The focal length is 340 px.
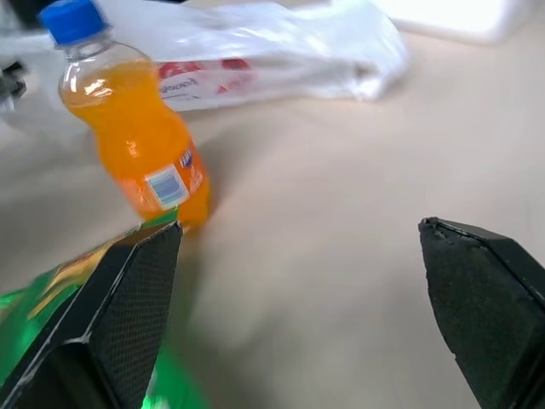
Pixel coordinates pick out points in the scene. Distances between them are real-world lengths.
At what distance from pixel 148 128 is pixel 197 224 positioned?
0.255 feet

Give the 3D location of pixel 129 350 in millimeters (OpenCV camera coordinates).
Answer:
(-27, 28, 64)

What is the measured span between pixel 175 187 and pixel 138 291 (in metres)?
0.15

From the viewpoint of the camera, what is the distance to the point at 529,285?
6.1cm

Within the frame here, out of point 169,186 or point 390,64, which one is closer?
point 169,186

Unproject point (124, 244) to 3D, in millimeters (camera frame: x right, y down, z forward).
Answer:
(-32, 9, 75)

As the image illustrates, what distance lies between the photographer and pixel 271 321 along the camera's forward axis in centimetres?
17.6

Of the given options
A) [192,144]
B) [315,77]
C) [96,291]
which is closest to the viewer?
[96,291]

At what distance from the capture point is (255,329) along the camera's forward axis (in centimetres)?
17.5

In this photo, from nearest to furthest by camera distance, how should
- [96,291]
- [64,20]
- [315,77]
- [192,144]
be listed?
[96,291], [64,20], [192,144], [315,77]

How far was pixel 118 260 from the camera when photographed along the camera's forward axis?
0.227ft

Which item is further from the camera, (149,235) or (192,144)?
(192,144)

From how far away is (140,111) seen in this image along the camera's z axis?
18.2 cm

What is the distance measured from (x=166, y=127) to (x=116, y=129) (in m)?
0.03

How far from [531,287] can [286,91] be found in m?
0.28

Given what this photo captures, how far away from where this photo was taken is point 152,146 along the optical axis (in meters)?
0.19

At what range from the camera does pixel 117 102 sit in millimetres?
177

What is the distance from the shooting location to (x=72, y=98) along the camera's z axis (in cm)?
17.6

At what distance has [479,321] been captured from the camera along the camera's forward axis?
0.07 m

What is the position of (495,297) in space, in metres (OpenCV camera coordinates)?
(0.045, 0.019, 0.066)

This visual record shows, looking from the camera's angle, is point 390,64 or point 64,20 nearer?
point 64,20

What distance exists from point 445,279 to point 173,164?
16.2 centimetres

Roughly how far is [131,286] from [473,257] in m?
0.07
